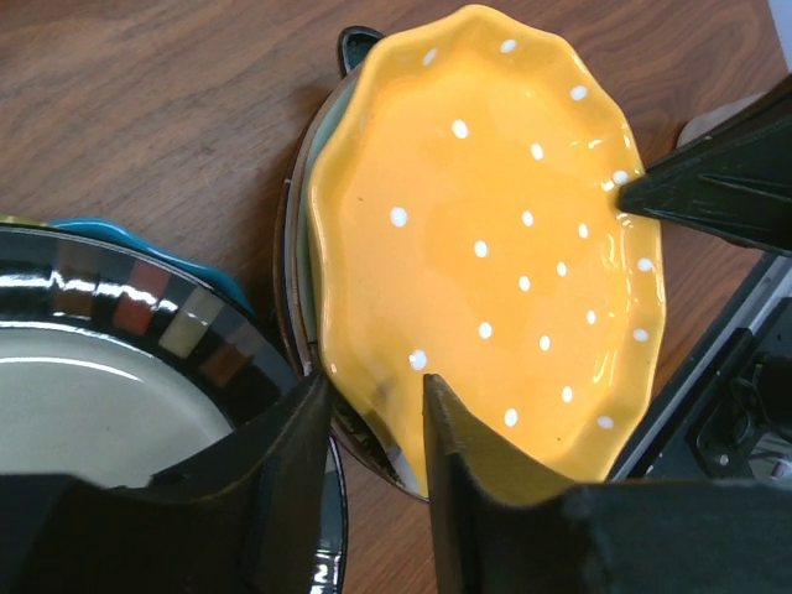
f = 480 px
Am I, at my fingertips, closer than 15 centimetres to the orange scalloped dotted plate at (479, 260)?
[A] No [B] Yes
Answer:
[B]
